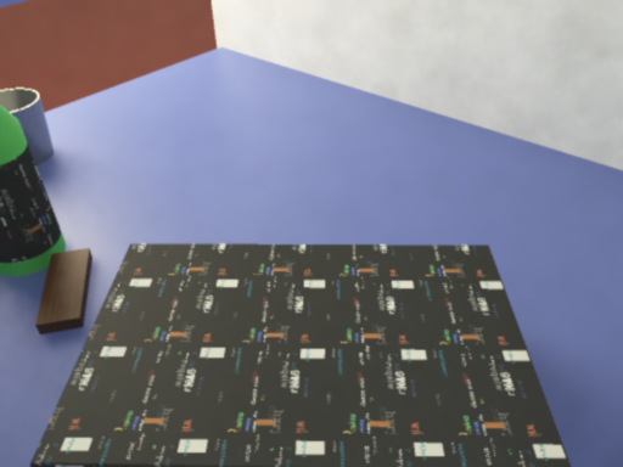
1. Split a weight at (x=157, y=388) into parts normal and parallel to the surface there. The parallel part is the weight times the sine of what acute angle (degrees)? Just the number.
0
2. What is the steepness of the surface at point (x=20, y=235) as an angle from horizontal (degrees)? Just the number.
90
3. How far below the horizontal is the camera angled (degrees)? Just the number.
38
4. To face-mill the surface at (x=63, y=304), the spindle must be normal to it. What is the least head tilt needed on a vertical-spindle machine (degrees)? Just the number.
0
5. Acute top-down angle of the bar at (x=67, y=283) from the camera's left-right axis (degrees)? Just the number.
77
